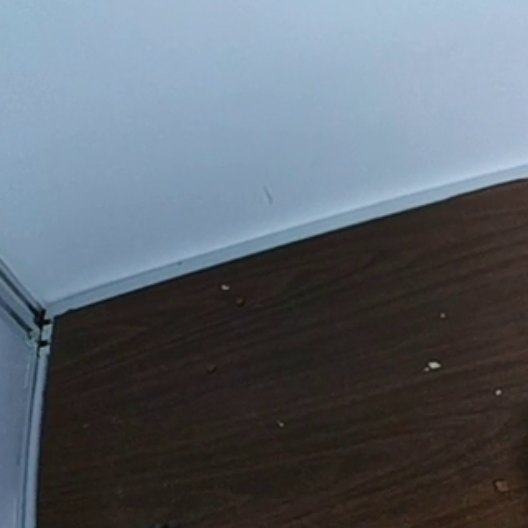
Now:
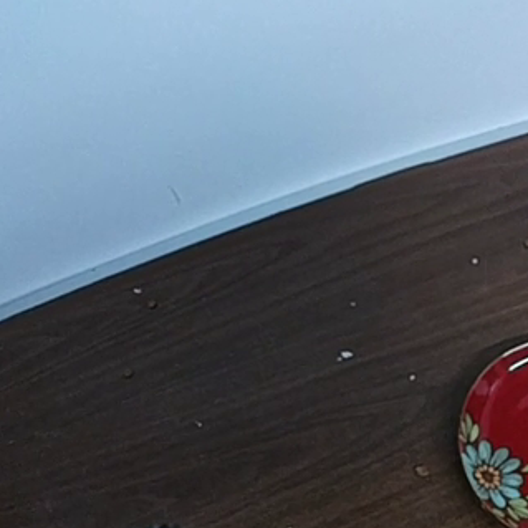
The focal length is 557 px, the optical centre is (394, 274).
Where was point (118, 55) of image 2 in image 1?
[221, 53]
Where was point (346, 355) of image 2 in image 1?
[434, 365]
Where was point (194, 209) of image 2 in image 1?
[286, 210]
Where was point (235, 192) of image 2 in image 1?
[329, 197]
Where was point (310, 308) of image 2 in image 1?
[399, 317]
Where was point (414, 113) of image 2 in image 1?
[510, 129]
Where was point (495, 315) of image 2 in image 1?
out of view
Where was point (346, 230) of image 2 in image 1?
[439, 242]
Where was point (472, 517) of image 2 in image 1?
out of view
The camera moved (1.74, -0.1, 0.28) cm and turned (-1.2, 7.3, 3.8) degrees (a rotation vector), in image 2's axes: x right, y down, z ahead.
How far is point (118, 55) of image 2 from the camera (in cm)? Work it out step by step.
Same point in image 1: (221, 53)
Lens distortion: too large to triangulate
Depth ~ 38.7 cm
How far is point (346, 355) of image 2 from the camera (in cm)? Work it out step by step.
Same point in image 1: (434, 365)
Lens distortion: small
Corrected for the turn = (434, 365) rotated by (1.2, -7.3, -3.8) degrees = (369, 352)
Disparity in x = 369 - 346 = 23 px
Pixels from centre = 369 - 394 = -25 px
Depth = (focal length * move right - pixels from centre * move ahead) / disparity = (557 * 1.74 - (-25) * 0.28) / 23 = (969.18 - (-7)) / 23 = 976.18 / 23 = 42.4 cm
